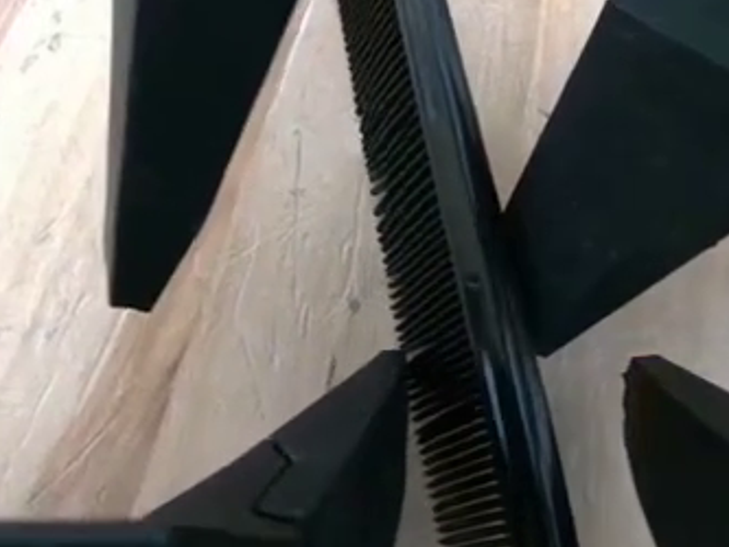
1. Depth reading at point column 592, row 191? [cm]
9.0 cm
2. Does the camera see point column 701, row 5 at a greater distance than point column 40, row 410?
no
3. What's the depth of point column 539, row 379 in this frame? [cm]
9.0 cm
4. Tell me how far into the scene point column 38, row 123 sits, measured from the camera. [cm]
12.2 cm
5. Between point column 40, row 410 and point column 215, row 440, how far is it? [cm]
2.4 cm
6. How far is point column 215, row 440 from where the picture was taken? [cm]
10.5 cm
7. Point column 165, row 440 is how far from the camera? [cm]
10.4 cm
